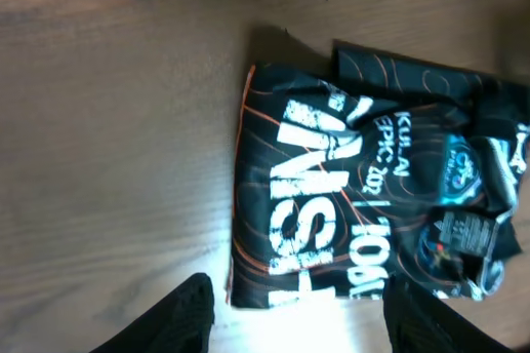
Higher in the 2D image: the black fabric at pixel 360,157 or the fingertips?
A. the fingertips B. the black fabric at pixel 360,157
B. the black fabric at pixel 360,157
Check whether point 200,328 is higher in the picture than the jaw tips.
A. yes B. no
B. no
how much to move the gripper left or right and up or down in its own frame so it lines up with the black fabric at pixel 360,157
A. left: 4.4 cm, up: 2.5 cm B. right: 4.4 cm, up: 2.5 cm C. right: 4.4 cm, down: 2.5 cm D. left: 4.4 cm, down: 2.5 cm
C. right: 4.4 cm, down: 2.5 cm
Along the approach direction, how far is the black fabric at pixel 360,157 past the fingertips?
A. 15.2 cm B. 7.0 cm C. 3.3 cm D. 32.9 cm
A. 15.2 cm
